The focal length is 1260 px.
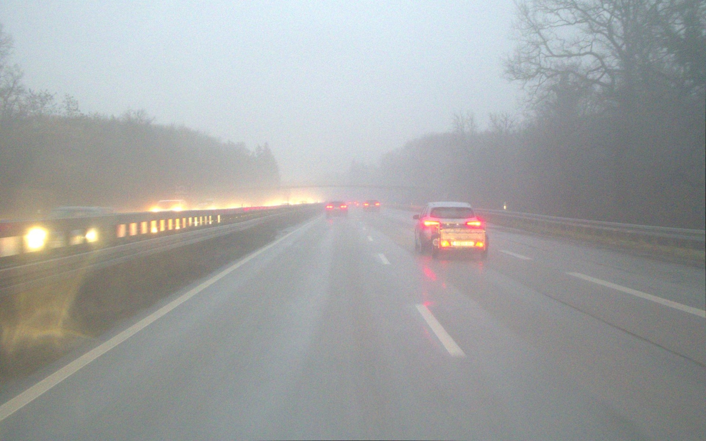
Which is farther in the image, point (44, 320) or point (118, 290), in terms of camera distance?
point (118, 290)

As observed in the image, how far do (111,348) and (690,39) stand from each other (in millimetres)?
50547

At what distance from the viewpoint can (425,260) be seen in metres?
32.0

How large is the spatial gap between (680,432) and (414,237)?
23483mm

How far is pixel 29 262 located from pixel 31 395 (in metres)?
6.64

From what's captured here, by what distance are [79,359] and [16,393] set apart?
230 centimetres

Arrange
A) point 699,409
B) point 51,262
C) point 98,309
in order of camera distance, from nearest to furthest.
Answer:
point 699,409 < point 98,309 < point 51,262

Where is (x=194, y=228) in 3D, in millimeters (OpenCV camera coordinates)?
(-4011, 326, 32350)

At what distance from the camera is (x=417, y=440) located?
7958mm

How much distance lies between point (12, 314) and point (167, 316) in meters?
2.67

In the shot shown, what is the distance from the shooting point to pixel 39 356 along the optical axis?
1165 cm

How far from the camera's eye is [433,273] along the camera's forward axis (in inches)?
1252

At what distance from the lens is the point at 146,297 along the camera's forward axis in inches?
746

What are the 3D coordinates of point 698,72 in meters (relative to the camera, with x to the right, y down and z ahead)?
(16.44, -6.71, 59.46)

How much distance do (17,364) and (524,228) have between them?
21962 millimetres

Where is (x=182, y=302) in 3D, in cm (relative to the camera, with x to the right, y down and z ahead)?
(-238, 121, 1786)

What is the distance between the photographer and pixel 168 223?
2797 centimetres

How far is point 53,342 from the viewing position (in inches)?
517

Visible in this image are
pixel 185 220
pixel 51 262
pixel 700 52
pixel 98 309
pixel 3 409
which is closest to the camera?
pixel 3 409

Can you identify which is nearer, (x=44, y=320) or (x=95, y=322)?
(x=44, y=320)

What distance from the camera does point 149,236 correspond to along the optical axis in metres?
25.4

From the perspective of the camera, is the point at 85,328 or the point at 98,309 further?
the point at 98,309

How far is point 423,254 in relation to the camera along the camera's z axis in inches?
1258
